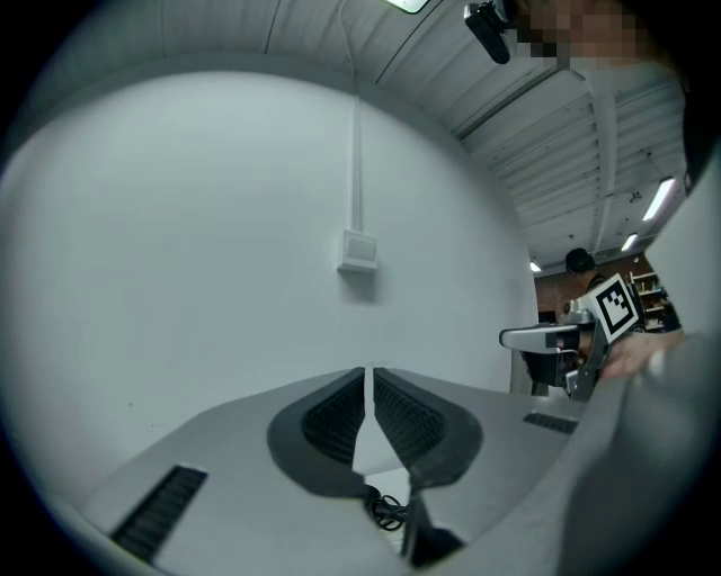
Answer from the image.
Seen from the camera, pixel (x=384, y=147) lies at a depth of 55 cm.
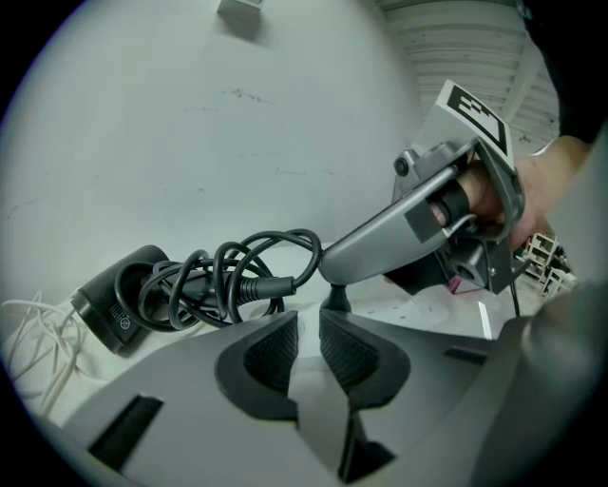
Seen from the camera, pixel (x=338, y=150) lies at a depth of 40 cm.
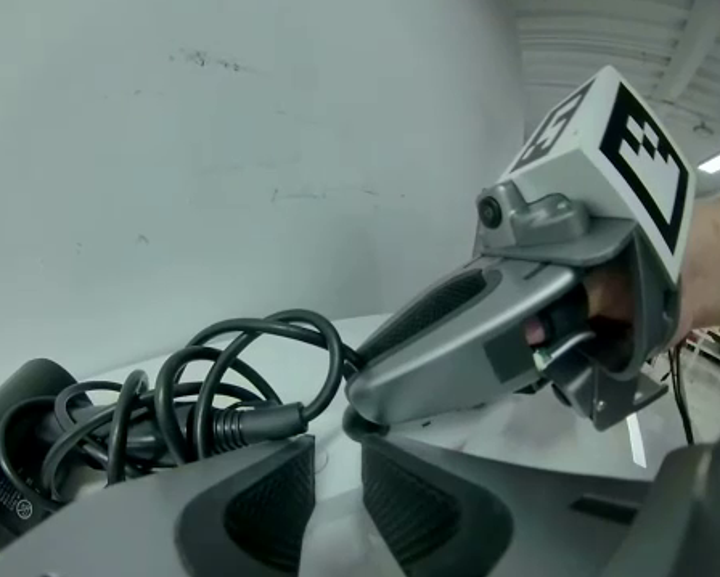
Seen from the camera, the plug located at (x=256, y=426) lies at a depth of 9 cm.
